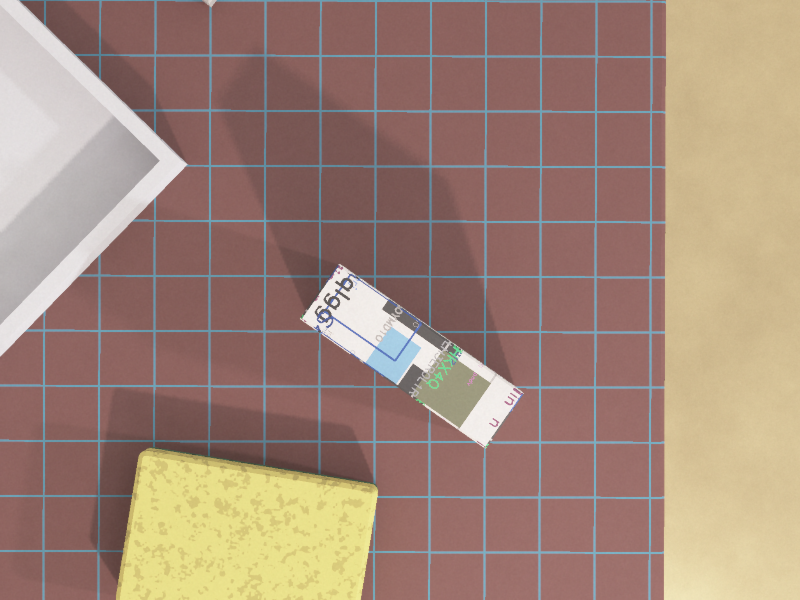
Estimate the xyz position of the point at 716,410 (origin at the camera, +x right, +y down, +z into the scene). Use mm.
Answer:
(237, 83, 1564)

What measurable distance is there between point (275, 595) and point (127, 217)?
17.3cm

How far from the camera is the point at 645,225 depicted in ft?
2.999

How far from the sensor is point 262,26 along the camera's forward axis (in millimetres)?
914

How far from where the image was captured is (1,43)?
35.86 inches

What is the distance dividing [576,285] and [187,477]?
18.8 centimetres

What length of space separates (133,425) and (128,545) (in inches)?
2.19

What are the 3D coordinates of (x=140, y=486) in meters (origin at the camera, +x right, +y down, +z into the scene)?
(-0.111, 0.079, 0.889)

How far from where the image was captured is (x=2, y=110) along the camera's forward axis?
91.1 cm

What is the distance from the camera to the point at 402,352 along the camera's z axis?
2.755 ft

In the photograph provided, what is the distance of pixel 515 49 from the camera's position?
2.998ft

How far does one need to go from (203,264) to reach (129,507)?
4.38 inches

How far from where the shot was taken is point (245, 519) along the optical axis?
34.99 inches

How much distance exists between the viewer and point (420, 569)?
91.4cm

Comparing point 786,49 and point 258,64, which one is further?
point 786,49

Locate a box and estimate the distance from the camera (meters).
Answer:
[412, 355], 0.840 meters
